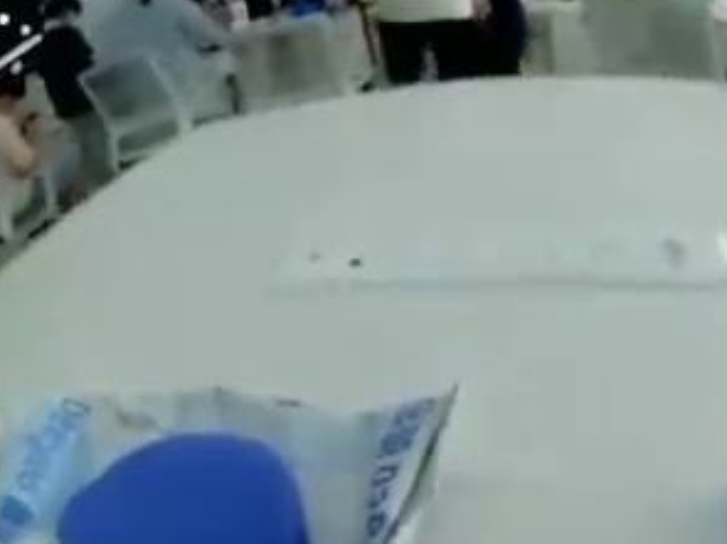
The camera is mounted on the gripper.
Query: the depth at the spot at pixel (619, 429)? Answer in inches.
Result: 6.9 inches
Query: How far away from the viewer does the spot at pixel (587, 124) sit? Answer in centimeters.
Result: 51.1 centimeters
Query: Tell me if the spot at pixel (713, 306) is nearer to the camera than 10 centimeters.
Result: nope
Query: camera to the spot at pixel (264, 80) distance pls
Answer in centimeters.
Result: 220.6 centimeters
